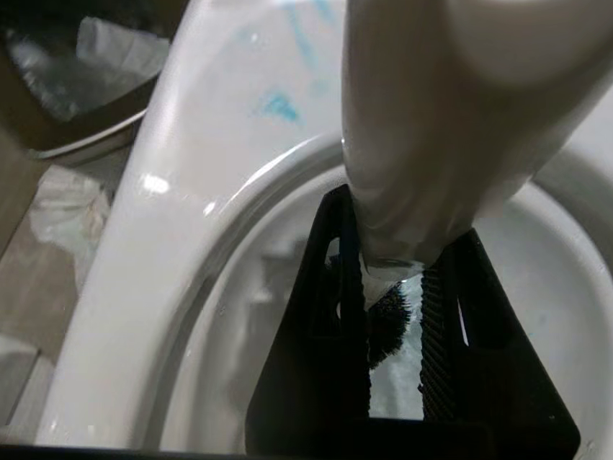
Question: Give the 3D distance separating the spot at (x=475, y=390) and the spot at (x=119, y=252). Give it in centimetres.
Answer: 20 cm.

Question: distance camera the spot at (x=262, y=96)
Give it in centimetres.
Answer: 24 cm.

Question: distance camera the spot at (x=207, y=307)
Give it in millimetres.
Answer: 300 mm.

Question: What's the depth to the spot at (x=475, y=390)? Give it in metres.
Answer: 0.07 m.

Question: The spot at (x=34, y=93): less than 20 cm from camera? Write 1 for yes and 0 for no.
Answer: 0

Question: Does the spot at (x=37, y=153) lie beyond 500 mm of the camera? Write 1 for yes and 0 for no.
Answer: 0

